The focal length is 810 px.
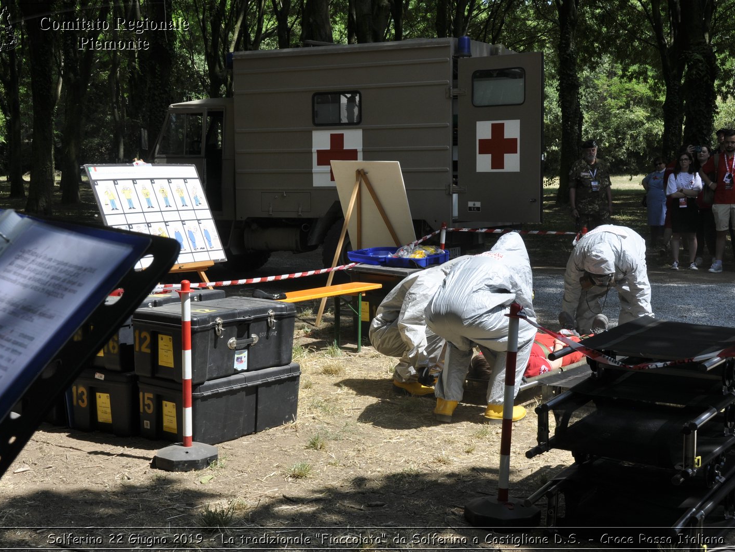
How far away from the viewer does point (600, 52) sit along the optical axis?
24.1 m

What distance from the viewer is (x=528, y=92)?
9583 millimetres

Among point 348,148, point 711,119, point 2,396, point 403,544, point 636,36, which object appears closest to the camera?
point 2,396

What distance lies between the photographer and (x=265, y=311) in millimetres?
5482

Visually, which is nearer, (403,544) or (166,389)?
(403,544)

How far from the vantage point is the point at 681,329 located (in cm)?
452

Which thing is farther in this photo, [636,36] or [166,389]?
[636,36]

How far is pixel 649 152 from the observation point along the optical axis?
41795 mm

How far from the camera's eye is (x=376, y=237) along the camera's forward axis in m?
9.38

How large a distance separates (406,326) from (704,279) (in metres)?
6.50

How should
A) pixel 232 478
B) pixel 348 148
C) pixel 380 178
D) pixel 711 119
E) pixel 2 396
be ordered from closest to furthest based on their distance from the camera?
pixel 2 396 → pixel 232 478 → pixel 380 178 → pixel 348 148 → pixel 711 119

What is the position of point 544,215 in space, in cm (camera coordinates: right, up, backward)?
(465, 158, -2123)

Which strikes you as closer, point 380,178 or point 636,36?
point 380,178

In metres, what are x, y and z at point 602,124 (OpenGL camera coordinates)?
(12.13, 7.82, -41.73)

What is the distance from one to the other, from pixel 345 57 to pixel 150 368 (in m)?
6.42

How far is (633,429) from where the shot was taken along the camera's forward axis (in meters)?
3.65

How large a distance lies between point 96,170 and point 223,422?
2.87 meters

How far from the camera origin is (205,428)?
512cm

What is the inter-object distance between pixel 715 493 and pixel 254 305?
10.2 ft

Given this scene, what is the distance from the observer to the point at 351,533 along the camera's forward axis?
389cm

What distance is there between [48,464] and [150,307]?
3.94 feet

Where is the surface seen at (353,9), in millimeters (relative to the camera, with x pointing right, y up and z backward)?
(-325, 6209, -18997)

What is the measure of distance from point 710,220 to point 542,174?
384cm
